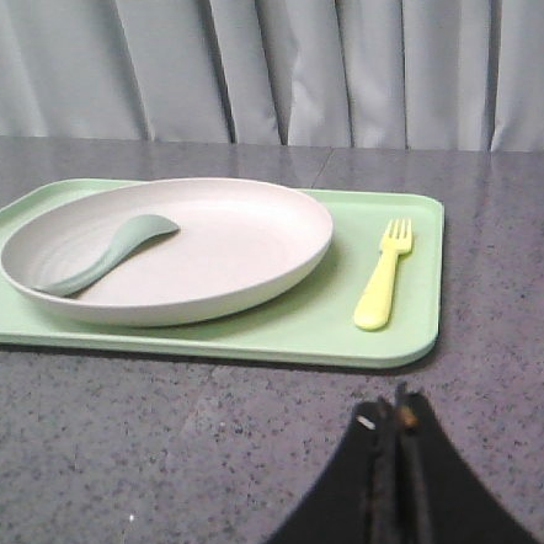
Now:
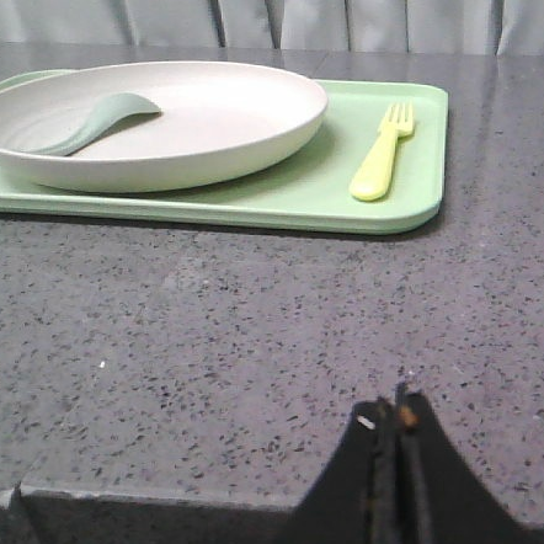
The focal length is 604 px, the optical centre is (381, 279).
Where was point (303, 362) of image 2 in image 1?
hidden
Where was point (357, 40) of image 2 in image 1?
[359, 136]
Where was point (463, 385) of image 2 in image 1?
hidden
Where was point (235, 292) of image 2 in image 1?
[249, 435]
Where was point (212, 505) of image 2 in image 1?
out of view
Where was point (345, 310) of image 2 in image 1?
hidden
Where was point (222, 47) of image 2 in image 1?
[232, 143]
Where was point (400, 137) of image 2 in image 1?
[400, 255]
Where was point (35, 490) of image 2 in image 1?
out of view
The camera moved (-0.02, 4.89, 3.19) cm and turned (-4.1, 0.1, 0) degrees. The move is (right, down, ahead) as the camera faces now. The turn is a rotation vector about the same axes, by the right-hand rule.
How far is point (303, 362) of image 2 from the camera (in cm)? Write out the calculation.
In image 1: hidden, so can't triangulate
Depth ≈ 22.9 cm
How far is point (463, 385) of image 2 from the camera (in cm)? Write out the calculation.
In image 1: hidden, so can't triangulate
Depth ≈ 21.9 cm
